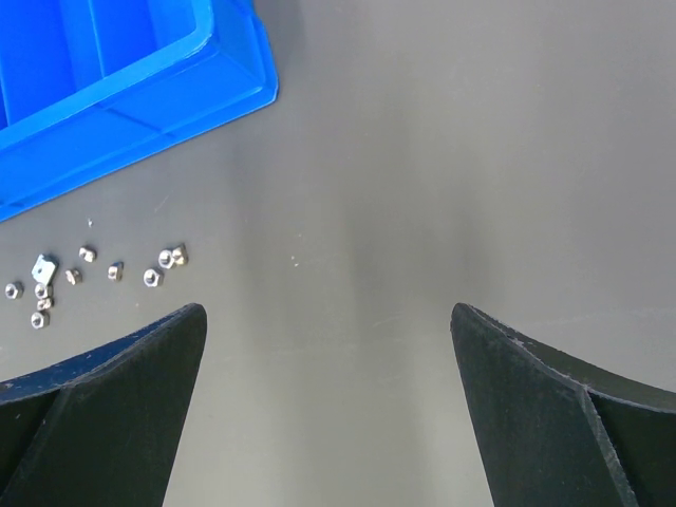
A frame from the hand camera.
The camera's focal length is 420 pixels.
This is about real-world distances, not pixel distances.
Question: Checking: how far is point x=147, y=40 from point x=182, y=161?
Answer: 0.091 metres.

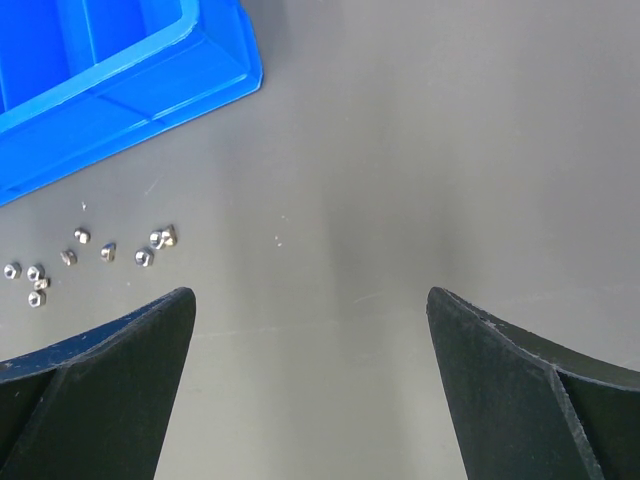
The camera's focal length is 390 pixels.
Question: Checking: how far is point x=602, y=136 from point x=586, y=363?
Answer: 0.180 metres.

